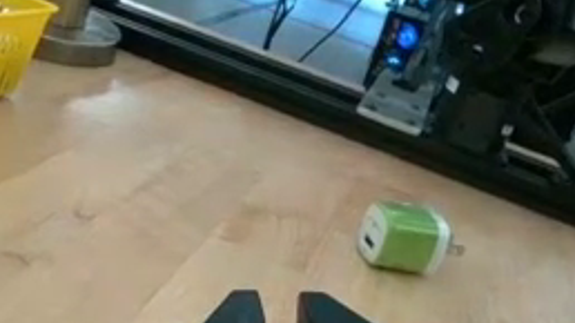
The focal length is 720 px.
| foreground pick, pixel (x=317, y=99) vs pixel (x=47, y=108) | pixel (x=47, y=108) |
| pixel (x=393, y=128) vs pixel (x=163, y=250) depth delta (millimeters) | 236 |
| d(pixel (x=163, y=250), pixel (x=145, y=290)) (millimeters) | 36 |
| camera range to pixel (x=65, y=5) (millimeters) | 510 |
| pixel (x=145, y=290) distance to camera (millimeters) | 283 |
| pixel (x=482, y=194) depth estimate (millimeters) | 533 |
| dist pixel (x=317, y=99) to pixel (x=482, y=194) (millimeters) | 139 |
